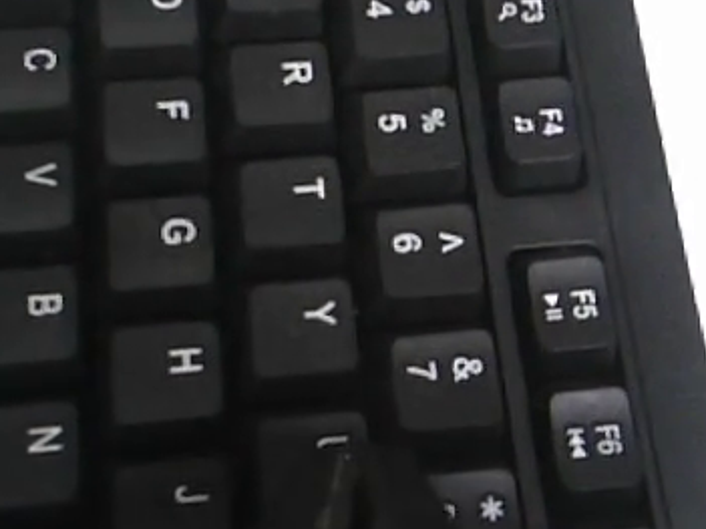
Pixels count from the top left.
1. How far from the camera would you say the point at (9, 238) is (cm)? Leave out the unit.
14
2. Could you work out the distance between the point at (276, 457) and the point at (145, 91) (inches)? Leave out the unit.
2
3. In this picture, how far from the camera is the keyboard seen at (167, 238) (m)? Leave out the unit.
0.14
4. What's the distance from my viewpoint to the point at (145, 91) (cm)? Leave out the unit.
15
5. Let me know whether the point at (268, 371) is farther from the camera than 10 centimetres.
yes
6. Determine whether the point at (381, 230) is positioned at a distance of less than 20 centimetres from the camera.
yes
